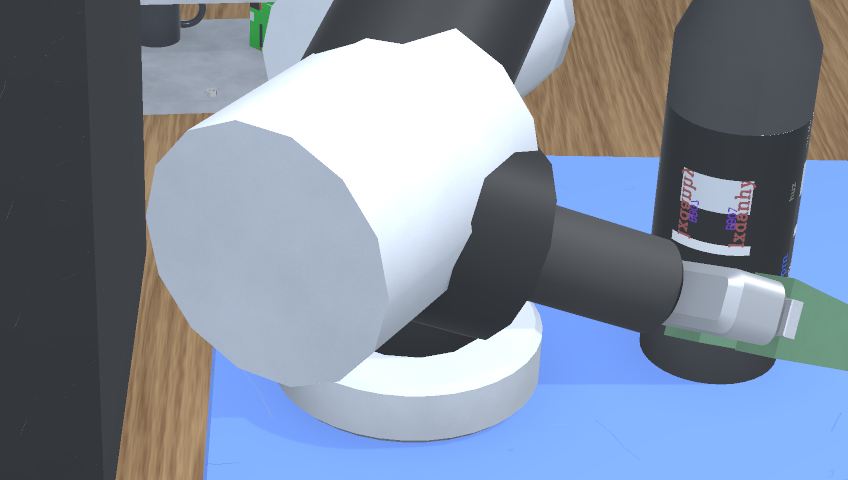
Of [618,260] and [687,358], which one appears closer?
[618,260]

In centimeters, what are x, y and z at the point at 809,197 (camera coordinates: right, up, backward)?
(24.3, 2.7, -131.3)

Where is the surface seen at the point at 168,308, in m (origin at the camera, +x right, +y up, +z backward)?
(-0.289, -0.078, -2.357)

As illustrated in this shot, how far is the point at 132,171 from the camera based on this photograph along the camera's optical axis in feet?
7.304

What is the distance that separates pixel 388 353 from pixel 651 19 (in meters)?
2.131

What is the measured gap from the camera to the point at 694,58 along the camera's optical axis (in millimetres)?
1043

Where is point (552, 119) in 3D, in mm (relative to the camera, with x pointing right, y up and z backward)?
(174, 163, -2821)

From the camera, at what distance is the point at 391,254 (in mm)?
749

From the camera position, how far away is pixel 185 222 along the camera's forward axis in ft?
2.581

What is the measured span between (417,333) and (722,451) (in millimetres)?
168

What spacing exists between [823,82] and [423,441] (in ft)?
6.600

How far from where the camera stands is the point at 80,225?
179.7 cm

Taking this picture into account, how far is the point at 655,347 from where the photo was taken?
1.131 metres

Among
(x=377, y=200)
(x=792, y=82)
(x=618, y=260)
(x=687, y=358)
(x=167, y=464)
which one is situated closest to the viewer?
(x=377, y=200)

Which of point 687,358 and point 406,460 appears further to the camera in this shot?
point 687,358

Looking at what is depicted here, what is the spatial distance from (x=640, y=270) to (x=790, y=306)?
0.205ft

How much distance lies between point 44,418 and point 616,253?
1139 mm

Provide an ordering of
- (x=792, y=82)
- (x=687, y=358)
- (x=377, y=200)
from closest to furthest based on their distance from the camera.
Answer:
(x=377, y=200) < (x=792, y=82) < (x=687, y=358)

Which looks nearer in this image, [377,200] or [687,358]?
[377,200]

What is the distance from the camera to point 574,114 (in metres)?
2.837

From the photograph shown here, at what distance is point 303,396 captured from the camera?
1072 mm

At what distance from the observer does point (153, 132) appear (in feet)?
8.973

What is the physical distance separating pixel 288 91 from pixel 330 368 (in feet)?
0.343
